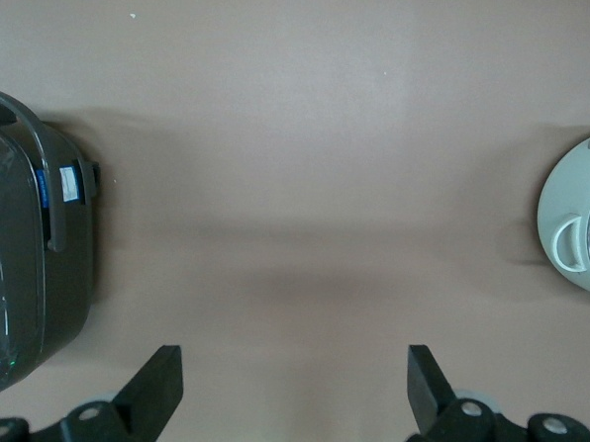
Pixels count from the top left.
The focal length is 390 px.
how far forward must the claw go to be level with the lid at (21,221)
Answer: 26.6 cm
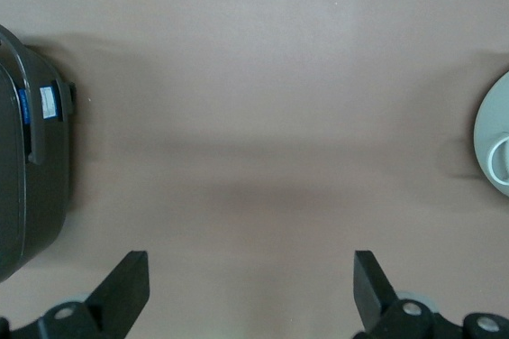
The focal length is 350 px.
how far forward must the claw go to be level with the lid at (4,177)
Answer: 26.2 cm
